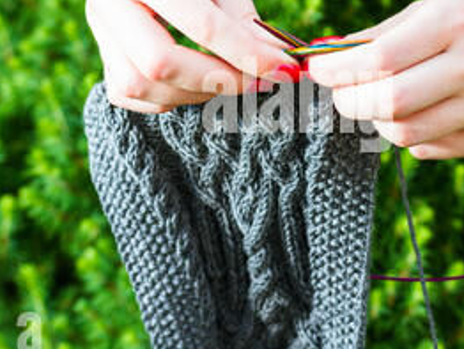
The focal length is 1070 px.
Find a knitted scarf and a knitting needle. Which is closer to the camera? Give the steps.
Knitted scarf: at (239, 232), depth ~ 71.2 cm
Knitting needle: at (280, 34), depth ~ 63.8 cm
Compare the depths: 63.8 < 71.2
Closer to the camera: knitting needle
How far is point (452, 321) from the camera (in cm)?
81.3
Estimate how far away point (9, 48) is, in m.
0.914
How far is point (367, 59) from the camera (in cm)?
58.9
